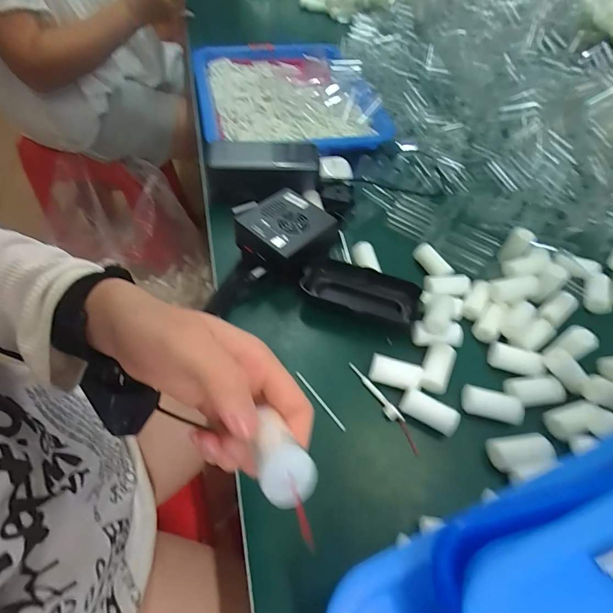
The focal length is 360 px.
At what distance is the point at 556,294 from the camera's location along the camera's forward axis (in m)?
0.367

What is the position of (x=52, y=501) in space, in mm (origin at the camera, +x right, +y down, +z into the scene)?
(-192, 148, 274)

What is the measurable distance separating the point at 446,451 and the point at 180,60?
3.552ft

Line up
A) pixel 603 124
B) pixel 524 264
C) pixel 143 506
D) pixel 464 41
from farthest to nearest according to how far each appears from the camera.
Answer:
pixel 464 41 → pixel 603 124 → pixel 143 506 → pixel 524 264

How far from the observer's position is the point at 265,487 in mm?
140

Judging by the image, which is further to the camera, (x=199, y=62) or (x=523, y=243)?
(x=199, y=62)

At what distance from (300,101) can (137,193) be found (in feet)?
2.045

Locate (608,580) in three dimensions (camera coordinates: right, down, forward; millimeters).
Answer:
(140, 127, 168)

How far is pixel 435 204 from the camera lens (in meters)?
0.436

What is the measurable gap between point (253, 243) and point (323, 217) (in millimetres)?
74

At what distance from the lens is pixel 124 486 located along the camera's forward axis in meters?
0.369

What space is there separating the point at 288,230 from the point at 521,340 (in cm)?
23.9

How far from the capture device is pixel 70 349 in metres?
0.226

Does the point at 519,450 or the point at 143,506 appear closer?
the point at 519,450

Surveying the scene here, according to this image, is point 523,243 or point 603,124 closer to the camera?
point 523,243

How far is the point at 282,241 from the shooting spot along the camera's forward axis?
1.107 feet

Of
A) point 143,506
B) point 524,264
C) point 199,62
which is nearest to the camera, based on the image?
point 524,264

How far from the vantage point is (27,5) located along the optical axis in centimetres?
62.5

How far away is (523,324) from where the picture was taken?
0.337 m

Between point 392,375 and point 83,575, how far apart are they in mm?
282

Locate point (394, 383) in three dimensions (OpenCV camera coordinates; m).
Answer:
(0.074, 0.065, 0.307)

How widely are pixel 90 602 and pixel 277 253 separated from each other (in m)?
0.316

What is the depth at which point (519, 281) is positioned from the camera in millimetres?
344
